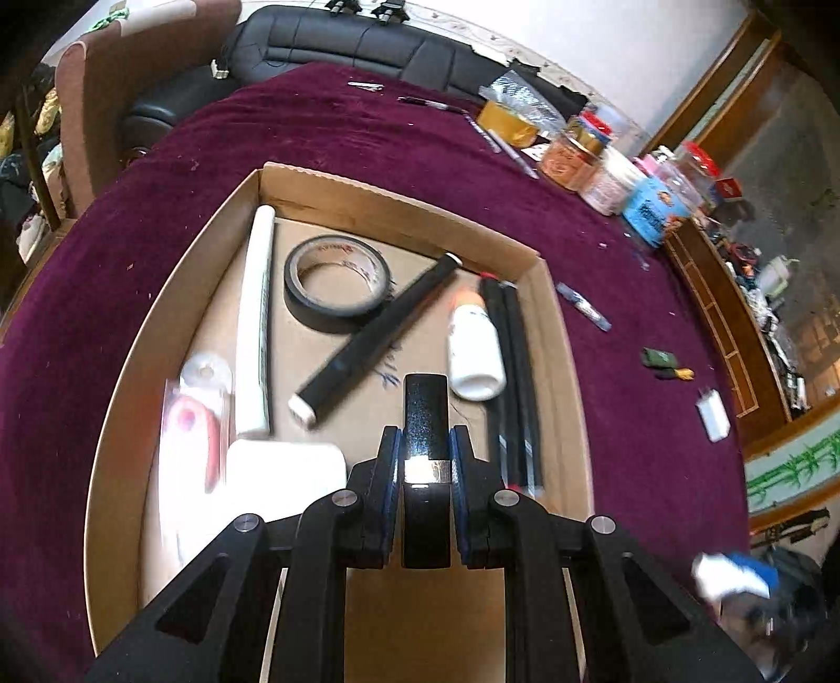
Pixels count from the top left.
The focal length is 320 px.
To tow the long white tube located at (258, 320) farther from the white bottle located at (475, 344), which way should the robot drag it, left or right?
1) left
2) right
1
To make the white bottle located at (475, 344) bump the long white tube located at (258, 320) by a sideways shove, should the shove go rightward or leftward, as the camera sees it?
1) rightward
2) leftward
2
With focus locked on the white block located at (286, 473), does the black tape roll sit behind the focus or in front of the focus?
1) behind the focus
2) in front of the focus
1
